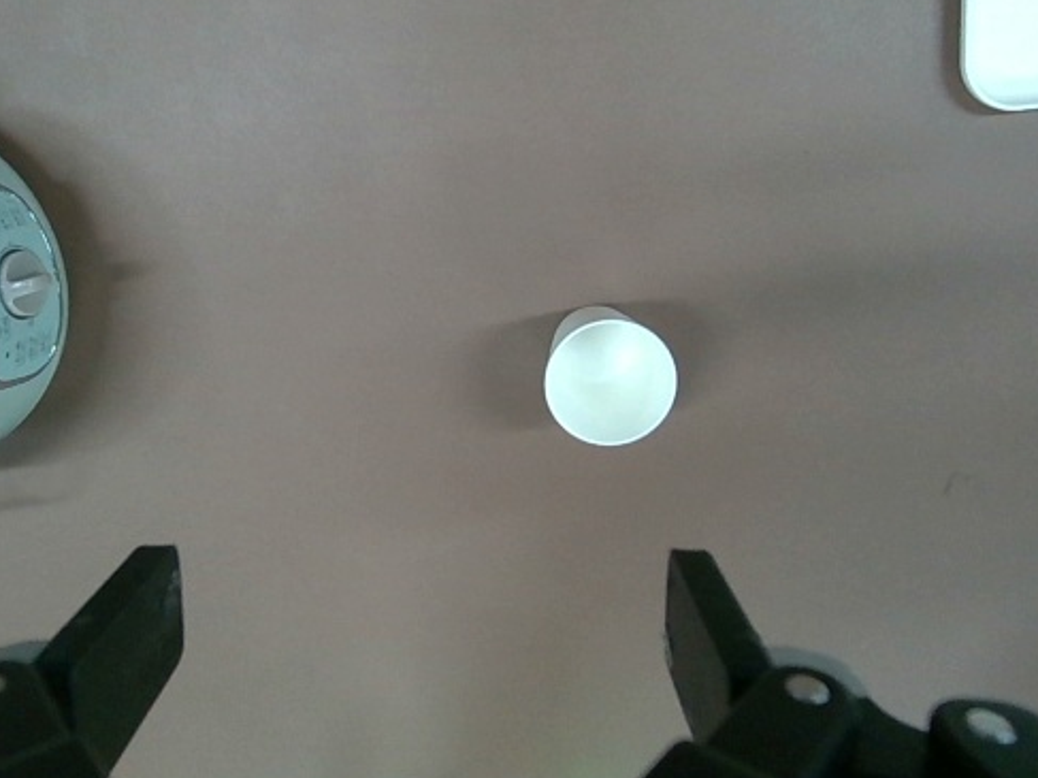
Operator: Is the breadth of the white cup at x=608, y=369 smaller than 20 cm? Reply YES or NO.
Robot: YES.
